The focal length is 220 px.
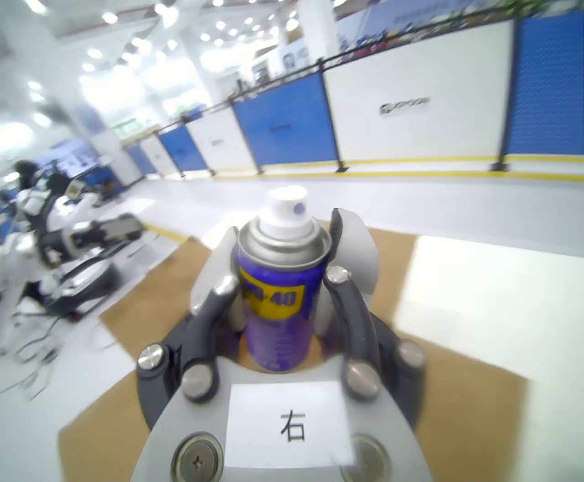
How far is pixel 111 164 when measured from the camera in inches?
213.32

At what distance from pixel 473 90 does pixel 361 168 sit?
1.201m

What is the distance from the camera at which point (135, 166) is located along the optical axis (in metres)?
5.776

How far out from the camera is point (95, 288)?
207.2 centimetres

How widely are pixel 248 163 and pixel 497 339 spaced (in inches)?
148.96

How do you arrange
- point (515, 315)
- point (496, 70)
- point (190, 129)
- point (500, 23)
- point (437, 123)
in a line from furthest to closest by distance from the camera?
point (190, 129) > point (437, 123) > point (496, 70) > point (500, 23) > point (515, 315)

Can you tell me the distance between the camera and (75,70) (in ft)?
14.341

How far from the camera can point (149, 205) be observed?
2.123 meters

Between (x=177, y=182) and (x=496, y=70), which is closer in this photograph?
(x=496, y=70)

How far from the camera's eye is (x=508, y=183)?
1.594 meters

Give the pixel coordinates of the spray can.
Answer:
(278,292)

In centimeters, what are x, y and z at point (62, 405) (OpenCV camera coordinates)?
(-158.8, 121.4, 139.4)

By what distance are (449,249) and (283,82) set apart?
2680mm

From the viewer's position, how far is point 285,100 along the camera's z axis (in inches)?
101.17

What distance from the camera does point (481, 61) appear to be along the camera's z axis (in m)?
1.422

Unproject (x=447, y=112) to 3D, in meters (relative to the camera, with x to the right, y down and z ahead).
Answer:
(1.372, -1.033, 1.767)

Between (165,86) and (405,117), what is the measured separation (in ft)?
18.958

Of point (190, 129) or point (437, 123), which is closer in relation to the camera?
point (437, 123)
